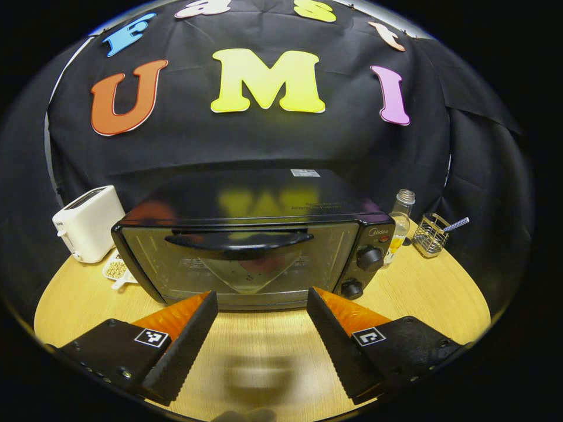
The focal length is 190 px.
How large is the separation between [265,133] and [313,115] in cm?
15.7

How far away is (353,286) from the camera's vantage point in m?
0.220

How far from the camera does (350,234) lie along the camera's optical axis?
17.8 centimetres

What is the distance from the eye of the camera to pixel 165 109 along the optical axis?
0.374 meters

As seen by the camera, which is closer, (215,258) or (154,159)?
(215,258)

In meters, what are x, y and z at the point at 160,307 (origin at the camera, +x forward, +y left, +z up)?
(0.227, 0.199, -0.186)

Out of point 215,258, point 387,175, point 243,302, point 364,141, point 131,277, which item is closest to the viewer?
point 215,258

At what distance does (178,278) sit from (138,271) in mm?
57

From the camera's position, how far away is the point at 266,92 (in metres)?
0.421

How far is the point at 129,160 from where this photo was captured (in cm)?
39.5

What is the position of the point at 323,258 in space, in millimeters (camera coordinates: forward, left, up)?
(192, -46, -58)

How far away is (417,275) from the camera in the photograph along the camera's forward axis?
312 mm

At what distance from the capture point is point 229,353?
0.580 ft

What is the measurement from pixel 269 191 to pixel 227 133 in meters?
0.331

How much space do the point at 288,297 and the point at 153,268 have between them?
179 mm

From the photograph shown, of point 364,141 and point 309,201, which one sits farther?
point 364,141

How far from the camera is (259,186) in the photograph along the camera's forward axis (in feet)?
0.800

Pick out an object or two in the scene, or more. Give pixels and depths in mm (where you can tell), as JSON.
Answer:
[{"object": "counter", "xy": [419, 293]}, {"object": "white toaster", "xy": [87, 223]}, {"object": "plate", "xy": [250, 275]}, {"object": "wire holder", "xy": [430, 232]}, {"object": "bottle", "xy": [400, 223], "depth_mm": 289}, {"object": "oven", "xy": [254, 240], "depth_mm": 147}]
